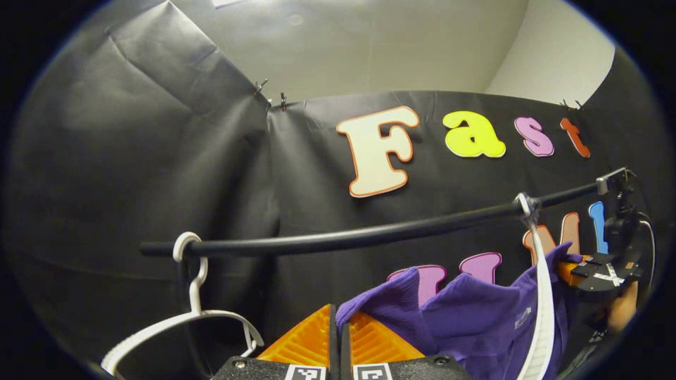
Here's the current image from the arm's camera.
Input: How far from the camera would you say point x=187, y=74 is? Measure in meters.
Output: 0.374 m.
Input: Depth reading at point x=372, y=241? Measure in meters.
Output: 0.168 m.
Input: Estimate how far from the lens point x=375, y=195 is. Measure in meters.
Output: 0.616 m.
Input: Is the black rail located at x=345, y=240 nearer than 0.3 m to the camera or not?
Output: Yes.
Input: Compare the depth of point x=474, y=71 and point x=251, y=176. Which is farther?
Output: Point x=474, y=71.
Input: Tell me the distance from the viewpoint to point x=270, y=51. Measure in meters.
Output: 1.409 m.
